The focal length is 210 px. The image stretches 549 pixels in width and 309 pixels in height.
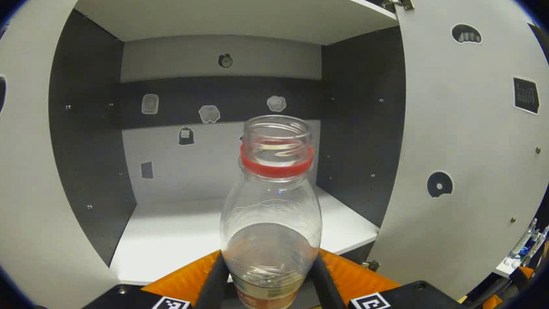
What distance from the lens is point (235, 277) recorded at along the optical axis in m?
0.111

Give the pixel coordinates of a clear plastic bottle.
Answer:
[271, 215]

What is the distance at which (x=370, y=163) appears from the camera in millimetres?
378

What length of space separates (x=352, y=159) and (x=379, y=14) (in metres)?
0.338

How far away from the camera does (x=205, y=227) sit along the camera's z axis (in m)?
0.364

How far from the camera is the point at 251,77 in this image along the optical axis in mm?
442

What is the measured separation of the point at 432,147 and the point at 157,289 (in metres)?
0.345

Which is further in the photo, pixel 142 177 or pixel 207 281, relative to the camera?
pixel 142 177

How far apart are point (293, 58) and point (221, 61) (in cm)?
17.8

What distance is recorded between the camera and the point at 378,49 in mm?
309

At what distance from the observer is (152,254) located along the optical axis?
10.23 inches

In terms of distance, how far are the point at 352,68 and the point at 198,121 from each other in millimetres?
362

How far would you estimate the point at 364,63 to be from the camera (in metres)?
0.354

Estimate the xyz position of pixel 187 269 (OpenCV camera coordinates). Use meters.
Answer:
(-0.053, 0.081, 0.101)

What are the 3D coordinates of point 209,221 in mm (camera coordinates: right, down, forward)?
(-133, 155, 389)

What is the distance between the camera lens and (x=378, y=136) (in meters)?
0.352

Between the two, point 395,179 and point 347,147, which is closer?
point 395,179

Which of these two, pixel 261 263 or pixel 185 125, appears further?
pixel 185 125
